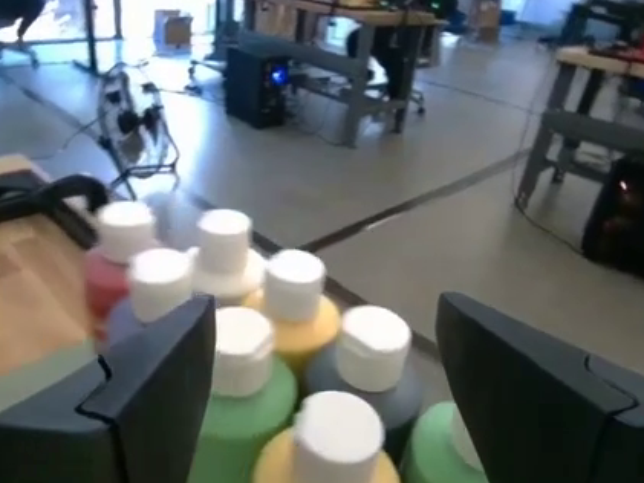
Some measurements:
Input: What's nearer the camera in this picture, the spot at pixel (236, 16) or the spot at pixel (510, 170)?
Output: spot at pixel (510, 170)
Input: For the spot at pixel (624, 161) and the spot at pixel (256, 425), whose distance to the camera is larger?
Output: spot at pixel (624, 161)
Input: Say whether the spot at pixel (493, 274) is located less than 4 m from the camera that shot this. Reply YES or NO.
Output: YES
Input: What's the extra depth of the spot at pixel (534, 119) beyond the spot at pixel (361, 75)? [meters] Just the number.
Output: 1.12
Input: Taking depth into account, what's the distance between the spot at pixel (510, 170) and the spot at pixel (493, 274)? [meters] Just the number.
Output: 1.30
